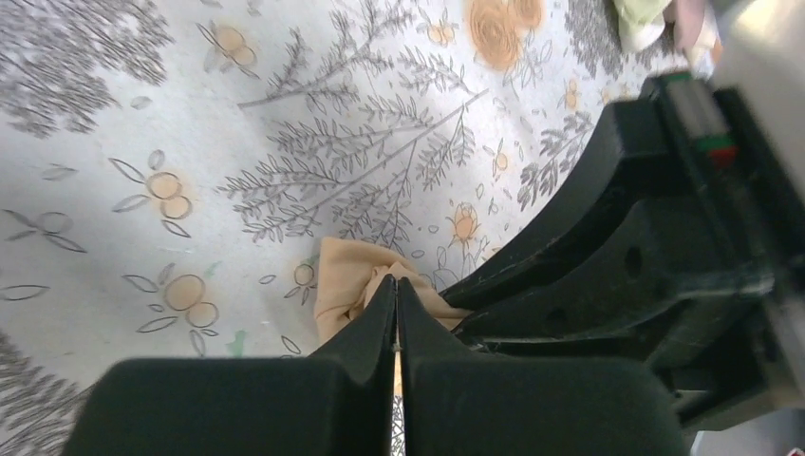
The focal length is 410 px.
fingertip approach offset of the cloth at (356, 263) - 0.4in
the cloth at (356, 263) side relative to gripper (left/right) - Left
